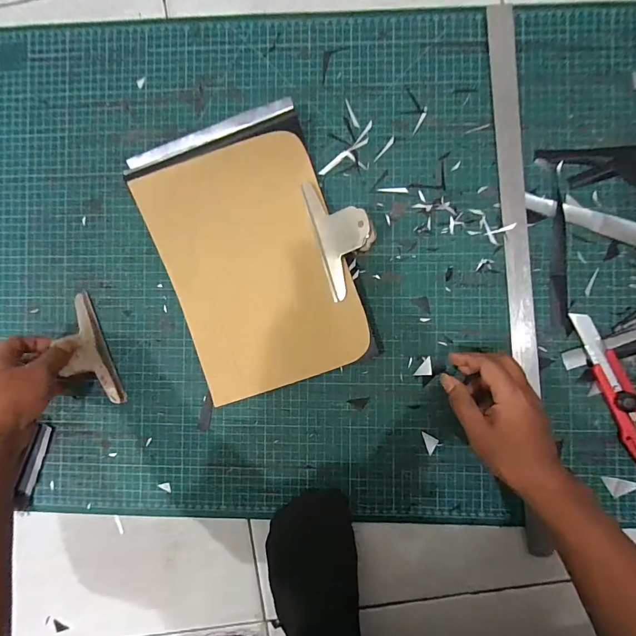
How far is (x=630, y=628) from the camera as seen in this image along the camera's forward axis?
0.26m

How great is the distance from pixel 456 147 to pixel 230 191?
269mm

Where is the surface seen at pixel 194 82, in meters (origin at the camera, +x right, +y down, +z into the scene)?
(-0.151, -0.287, 0.460)

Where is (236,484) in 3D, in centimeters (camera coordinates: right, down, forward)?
(-9.7, 19.9, 45.1)

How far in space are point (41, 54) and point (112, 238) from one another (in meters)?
0.24

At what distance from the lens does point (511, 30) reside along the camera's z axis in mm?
437

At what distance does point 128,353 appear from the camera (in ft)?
1.51

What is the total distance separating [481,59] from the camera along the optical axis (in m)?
0.44

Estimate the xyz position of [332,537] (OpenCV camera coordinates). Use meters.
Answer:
(0.016, 0.247, 0.426)

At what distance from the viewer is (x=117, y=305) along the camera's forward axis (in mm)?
464

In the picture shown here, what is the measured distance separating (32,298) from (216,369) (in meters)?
0.25

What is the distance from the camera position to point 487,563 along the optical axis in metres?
0.43

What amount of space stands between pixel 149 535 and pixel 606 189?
0.68m

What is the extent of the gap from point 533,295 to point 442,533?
30.5 centimetres

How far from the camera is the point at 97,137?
465 mm

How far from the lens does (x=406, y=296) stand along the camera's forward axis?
44.5 centimetres

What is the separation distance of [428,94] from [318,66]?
0.14 m

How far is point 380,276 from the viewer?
0.45 meters
